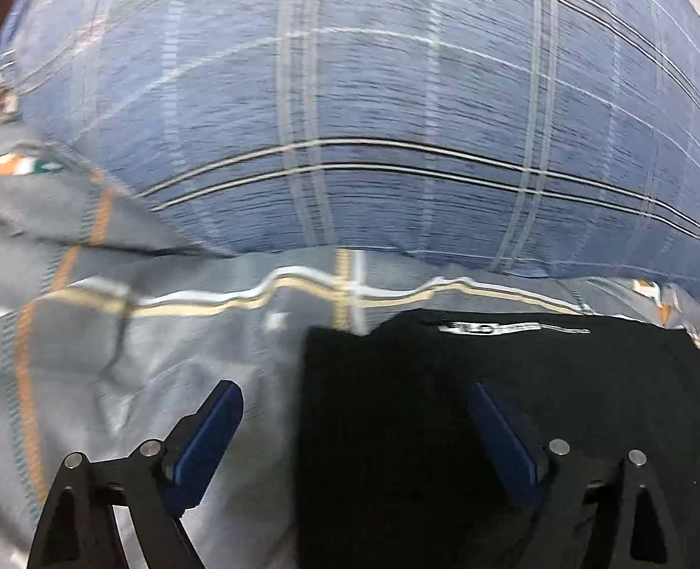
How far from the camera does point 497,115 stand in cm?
15.1

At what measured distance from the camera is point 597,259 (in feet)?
0.736

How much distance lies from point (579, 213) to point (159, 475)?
0.288 meters

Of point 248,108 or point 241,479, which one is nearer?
point 241,479

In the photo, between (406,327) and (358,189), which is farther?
(358,189)

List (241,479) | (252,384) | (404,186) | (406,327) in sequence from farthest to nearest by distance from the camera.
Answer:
(404,186)
(406,327)
(252,384)
(241,479)

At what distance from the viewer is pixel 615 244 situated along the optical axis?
0.211 meters

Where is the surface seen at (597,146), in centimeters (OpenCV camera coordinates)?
(17.9, -10.3, 15.6)

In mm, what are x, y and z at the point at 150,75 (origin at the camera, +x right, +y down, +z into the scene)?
(-118, -125, 124)

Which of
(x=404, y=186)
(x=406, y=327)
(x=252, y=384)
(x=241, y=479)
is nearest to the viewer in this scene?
(x=241, y=479)

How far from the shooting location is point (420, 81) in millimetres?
142

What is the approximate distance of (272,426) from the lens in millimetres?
116

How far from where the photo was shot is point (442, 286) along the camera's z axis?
19.5cm

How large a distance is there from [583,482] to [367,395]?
0.309ft

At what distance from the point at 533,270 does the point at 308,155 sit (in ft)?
0.667

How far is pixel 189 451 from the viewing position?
69mm

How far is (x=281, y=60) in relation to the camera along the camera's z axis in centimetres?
13.2

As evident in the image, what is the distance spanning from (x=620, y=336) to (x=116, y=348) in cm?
33.0

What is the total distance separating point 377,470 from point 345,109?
17.4 cm

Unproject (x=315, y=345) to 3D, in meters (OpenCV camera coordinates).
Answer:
(-0.016, 0.028, 0.142)

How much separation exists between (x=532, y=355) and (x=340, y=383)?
0.354 ft

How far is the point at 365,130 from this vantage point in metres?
0.158

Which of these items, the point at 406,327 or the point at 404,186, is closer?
the point at 406,327
